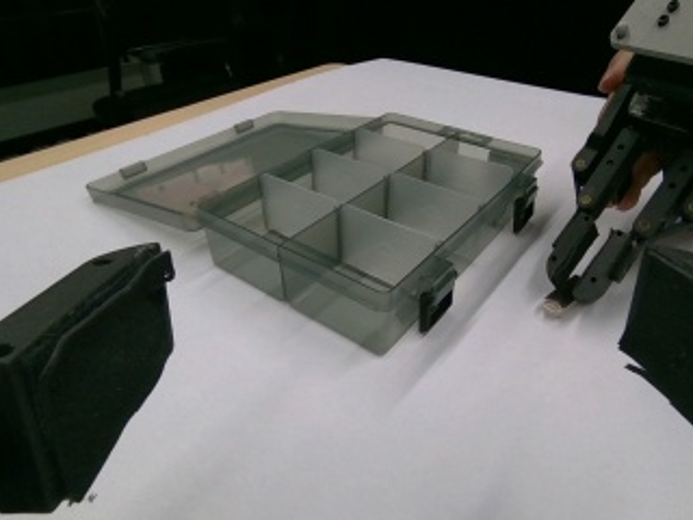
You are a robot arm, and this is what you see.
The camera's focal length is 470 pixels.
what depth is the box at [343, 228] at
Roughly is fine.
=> 263 mm
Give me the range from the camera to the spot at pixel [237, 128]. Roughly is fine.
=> 446 mm
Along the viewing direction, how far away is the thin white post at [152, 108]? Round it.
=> can't see any thin white post
